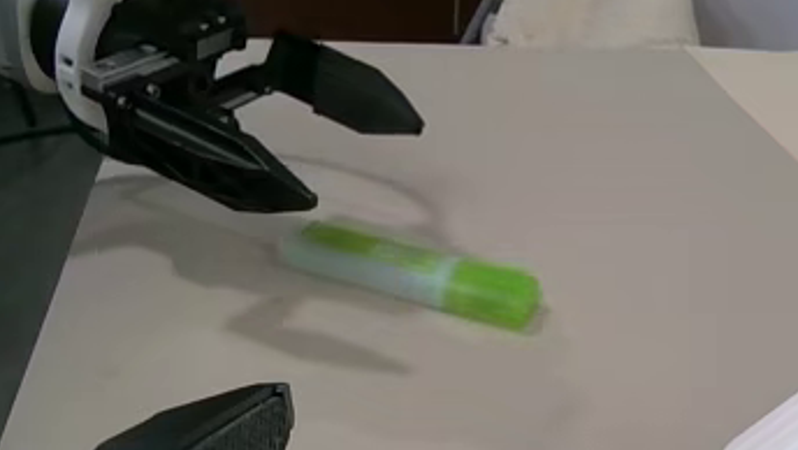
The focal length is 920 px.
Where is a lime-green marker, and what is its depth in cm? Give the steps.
Pixel: (462, 286)
Edge pixels: (284, 241), (538, 305)
Size in the image = √((538 − 284)² + (305 − 241)²) = 262 px
Physical size ≈ 11.5 cm
Distance from the camera = focal length × physical size ÷ size in the image = 920 × 11.5 ÷ 262 = 40.4 cm
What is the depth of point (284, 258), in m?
0.40
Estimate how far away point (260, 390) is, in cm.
9.2
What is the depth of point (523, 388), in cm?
34.7
